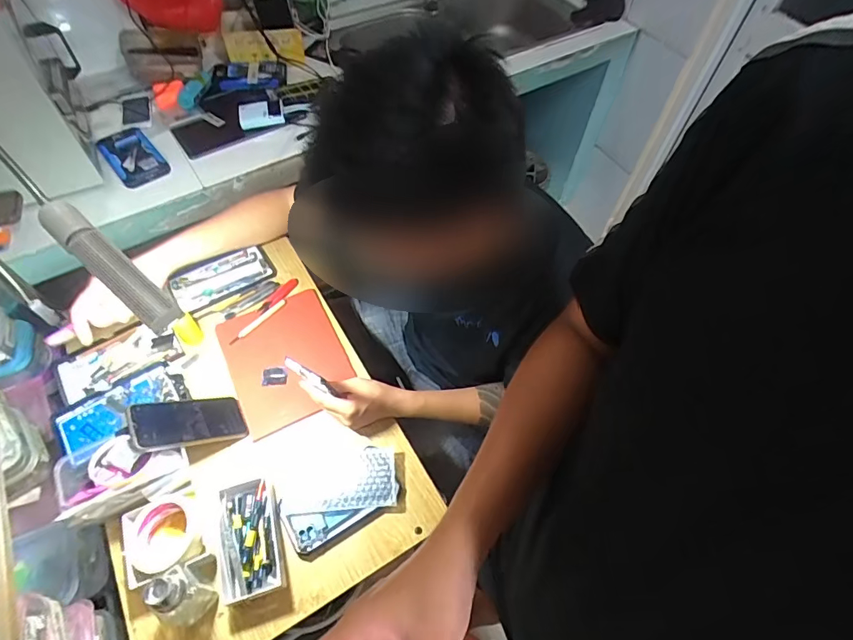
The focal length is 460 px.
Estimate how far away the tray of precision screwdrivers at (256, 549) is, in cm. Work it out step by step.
Edges: (242, 483), (255, 597)
Real size ≈ 16.6 cm
Size in the image = sqrt((255 - 242)^2 + (597 - 483)^2) = 115 px
Distance from the camera = focal length * real size / size in the image = 460 * 16.6 / 115 = 66.4 cm
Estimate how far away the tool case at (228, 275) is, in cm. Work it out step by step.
Edges: (172, 297), (266, 255)
Real size ≈ 20.3 cm
Size in the image = sqrt((266 - 172)^2 + (297 - 255)^2) = 103 px
Distance from the camera = focal length * real size / size in the image = 460 * 20.3 / 103 = 90.7 cm
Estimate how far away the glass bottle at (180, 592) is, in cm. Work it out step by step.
Edges: (154, 615), (212, 584)
Real size ≈ 8.3 cm
Size in the image = sqrt((212 - 154)^2 + (615 - 584)^2) = 66 px
Distance from the camera = focal length * real size / size in the image = 460 * 8.3 / 66 = 57.8 cm
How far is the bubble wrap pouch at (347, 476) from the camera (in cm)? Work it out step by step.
Edges: (281, 492), (399, 484)
Real size ≈ 18.7 cm
Size in the image = sqrt((399 - 281)^2 + (492 - 484)^2) = 118 px
Distance from the camera = focal length * real size / size in the image = 460 * 18.7 / 118 = 72.9 cm
